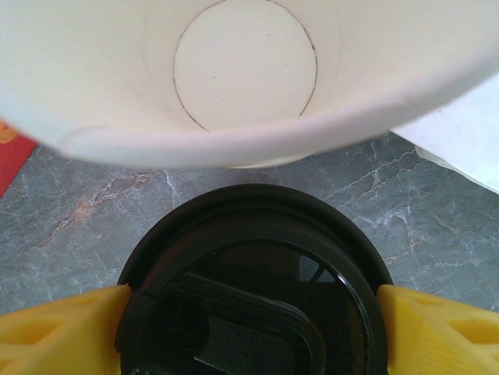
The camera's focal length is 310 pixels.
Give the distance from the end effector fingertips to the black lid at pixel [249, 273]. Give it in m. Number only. 0.014
